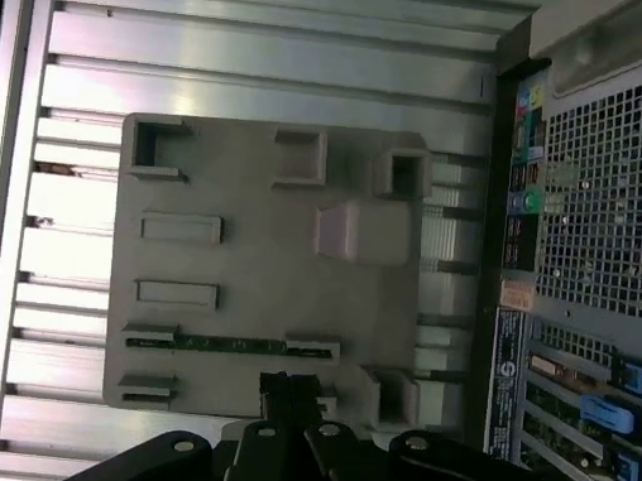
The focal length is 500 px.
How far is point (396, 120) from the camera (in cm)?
36.6
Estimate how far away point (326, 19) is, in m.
0.368
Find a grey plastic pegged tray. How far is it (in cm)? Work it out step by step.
Pixel: (266, 240)
Edges: (112, 260), (417, 283)
Size in pixels = sqrt((417 - 112)**2 + (283 - 260)**2) = 306 px
Physical size ~ 21.6 cm
Depth = focal length * physical size / size in pixels = 500 * 21.6 / 306 = 35.3 cm
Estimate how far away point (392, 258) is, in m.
0.217
